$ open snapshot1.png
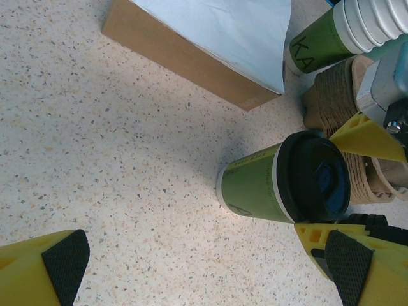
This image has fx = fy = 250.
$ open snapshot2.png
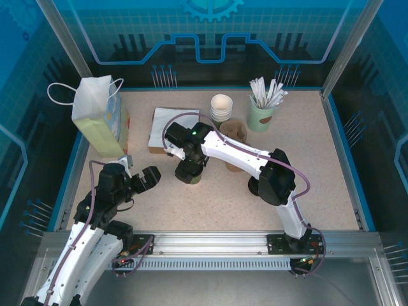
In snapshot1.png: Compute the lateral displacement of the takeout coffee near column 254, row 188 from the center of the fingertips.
Probably 4.3 cm right.
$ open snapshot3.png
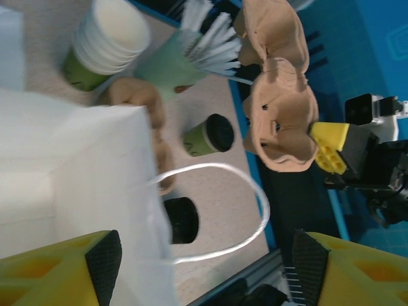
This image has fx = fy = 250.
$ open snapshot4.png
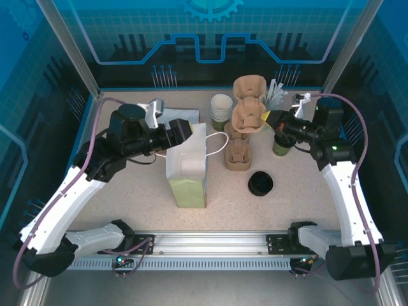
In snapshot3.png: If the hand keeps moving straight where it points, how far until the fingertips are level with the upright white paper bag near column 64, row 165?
I'd say 23.4 cm.
